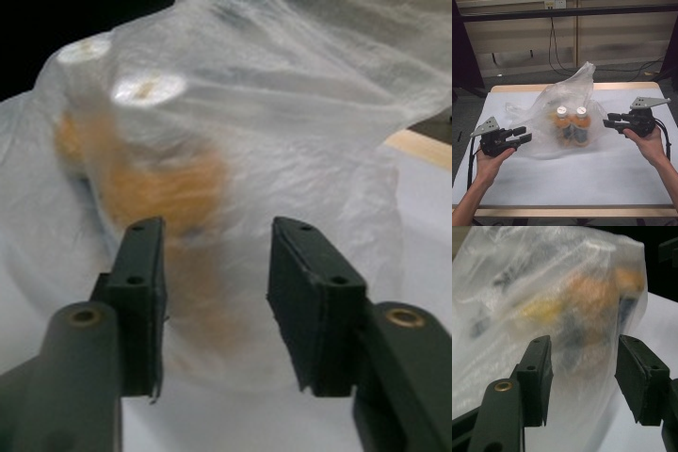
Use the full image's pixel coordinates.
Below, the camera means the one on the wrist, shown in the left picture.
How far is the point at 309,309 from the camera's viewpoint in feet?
0.266

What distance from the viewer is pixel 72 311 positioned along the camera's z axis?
0.228 feet

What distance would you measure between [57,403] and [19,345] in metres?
0.243

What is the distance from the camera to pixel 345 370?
80mm

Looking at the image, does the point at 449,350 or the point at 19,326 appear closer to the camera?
the point at 449,350

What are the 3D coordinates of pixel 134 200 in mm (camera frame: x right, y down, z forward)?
(-37, -10, 164)

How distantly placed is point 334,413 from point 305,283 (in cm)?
17.3

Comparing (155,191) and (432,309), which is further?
(432,309)

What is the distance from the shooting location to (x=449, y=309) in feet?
0.893

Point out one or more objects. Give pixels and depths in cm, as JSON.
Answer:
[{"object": "orange bottle", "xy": [161, 178], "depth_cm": 16.2}]

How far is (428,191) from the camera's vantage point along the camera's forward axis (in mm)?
359

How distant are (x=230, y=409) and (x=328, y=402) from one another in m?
0.053

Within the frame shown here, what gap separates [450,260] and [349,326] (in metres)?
0.260

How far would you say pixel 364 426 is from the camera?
0.072 m

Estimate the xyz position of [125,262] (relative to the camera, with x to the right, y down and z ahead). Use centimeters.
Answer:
(-2.1, 0.8, 8.2)

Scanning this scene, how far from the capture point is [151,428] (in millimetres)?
218

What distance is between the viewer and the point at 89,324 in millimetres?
66
